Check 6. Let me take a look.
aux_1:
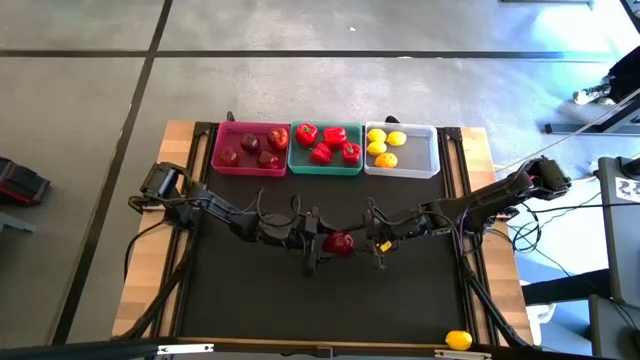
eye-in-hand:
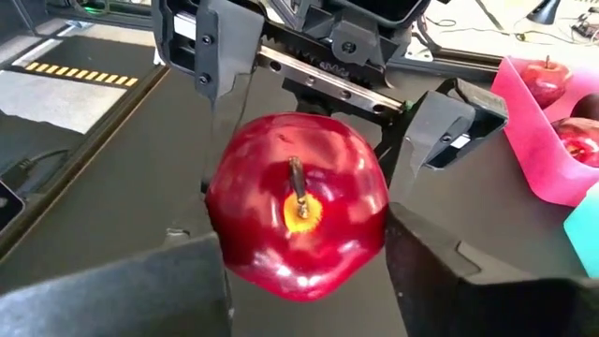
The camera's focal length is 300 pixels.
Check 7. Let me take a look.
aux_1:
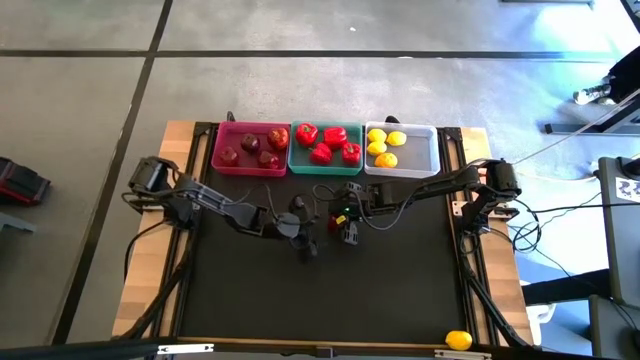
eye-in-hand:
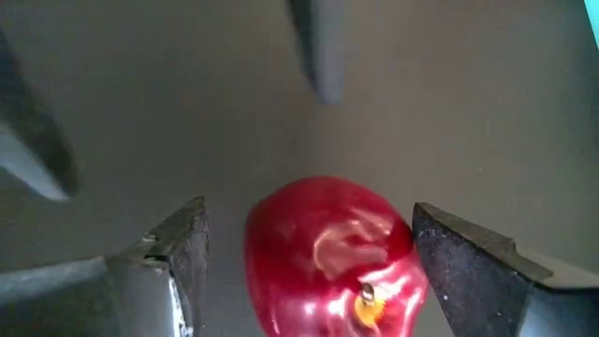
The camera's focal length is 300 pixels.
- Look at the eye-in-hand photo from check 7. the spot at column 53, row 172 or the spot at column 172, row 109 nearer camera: spot at column 53, row 172
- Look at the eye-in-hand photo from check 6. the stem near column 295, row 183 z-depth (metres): 0.090
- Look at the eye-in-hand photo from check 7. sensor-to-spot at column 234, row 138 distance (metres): 0.188
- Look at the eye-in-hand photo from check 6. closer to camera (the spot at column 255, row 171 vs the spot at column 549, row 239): spot at column 255, row 171
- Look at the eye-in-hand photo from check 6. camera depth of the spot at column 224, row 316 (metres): 0.065
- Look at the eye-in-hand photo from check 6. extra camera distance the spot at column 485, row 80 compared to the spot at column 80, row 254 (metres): 0.273
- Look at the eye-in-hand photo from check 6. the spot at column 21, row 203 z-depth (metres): 0.282
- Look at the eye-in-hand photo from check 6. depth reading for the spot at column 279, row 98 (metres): 0.449
